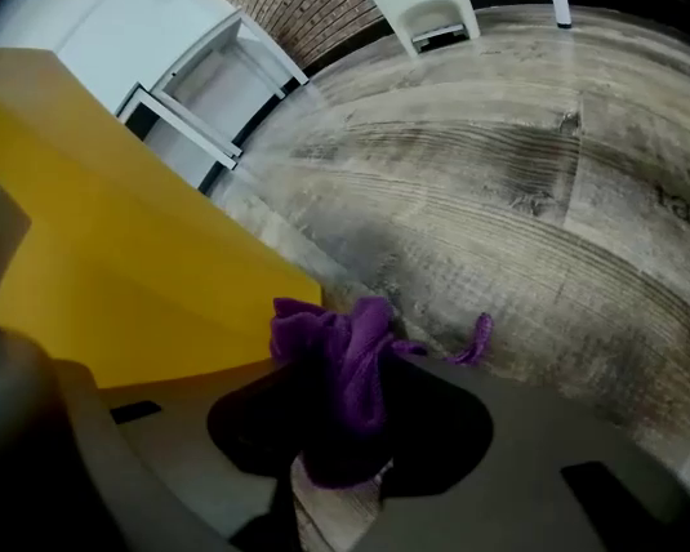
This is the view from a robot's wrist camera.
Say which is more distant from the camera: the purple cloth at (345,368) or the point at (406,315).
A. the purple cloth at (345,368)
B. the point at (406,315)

B

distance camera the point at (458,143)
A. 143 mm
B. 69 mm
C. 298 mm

A

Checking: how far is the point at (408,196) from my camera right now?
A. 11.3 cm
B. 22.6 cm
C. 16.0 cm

C

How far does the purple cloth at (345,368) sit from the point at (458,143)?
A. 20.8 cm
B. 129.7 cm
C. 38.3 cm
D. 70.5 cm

A

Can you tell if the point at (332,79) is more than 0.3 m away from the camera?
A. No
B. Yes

B

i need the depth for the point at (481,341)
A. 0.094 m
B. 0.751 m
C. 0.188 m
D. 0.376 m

A

